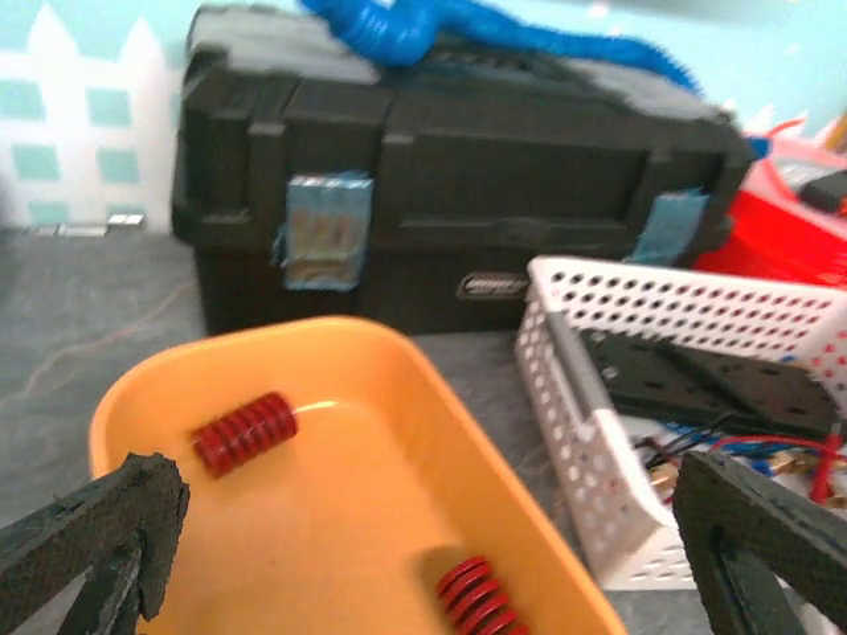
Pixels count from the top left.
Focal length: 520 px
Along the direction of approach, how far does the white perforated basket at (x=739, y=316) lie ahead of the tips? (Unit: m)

about 0.321 m

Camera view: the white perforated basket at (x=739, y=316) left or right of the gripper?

right

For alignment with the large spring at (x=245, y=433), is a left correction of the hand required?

yes

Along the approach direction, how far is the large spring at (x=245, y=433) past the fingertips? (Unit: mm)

about 155 mm

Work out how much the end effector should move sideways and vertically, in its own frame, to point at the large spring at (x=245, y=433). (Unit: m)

0.104 m to the left, 0.104 m down

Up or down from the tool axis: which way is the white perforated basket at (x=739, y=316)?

down

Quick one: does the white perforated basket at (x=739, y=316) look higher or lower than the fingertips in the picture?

higher

